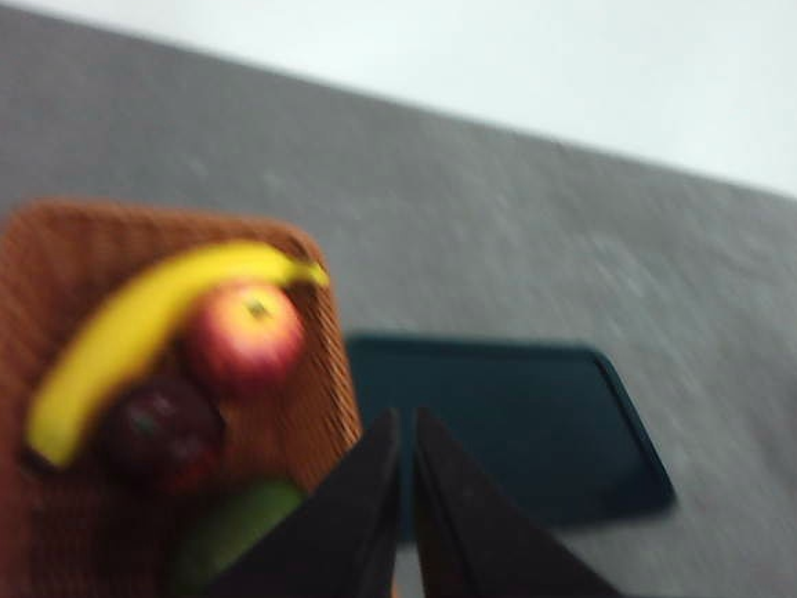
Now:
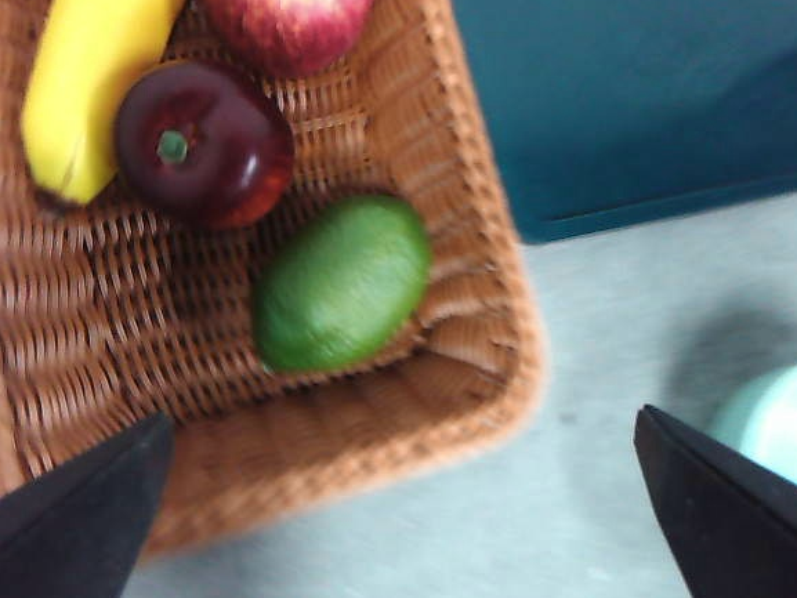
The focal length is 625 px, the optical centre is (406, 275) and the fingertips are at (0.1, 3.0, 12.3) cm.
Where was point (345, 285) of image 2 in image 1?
[246, 538]
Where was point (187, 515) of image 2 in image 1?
out of view
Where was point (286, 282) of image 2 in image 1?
[200, 534]
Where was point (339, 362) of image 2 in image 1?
out of view
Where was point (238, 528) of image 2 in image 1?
out of view
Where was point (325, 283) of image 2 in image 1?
[230, 536]
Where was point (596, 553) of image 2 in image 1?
out of view
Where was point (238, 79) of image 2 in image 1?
[200, 390]
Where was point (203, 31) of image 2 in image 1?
[176, 371]
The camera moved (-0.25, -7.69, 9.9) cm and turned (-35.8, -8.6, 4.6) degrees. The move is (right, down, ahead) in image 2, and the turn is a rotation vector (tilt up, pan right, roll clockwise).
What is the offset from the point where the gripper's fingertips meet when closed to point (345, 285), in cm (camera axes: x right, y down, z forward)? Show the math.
Match in image 1: (246, 538)
Lens distortion: small
Corrected for the turn = (246, 538) rotated by (35.8, 8.6, -4.6) degrees = (356, 137)
Shift in y = 137 - 285 = -148 px
Pixels from centre = 137 - 275 = -138 px
Depth = (focal length × move down - pixels from centre × move ahead) / shift = (625 × (-7.69) - (-138) × 9.9) / (-148) = (-4806.25 - (-1366.2)) / (-148) = -3440.05 / (-148) = 23.2 cm
Right of the camera = (x - centre x) × depth / focal length = (345 - 406) × 23.2 / 625 = -2.3 cm
Down from the camera = (y - centre y) × depth / focal length = (285 - 275) × 23.2 / 625 = 0.4 cm
From the fingertips = (right, down, depth) - fingertips = (-2.3, 0.4, 23.2) - (0.1, 3.0, 12.3) = (-2.4, -2.6, 10.9) cm
Between the fingers? no
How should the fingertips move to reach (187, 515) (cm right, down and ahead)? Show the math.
Match in image 1: out of view, so can't triangulate
Estimated depth ≈ 20.7 cm
Right of the camera = (x - centre x) × depth / focal length = (187 - 406) × 20.7 / 625 = -7.3 cm
Down from the camera = (y - centre y) × depth / focal length = (515 - 275) × 20.7 / 625 = 7.9 cm
From the fingertips = (right, down, depth) - fingertips = (-7.3, 7.9, 20.7) - (0.1, 3.0, 12.3) = (-7.4, 4.9, 8.4) cm
Between the fingers? no
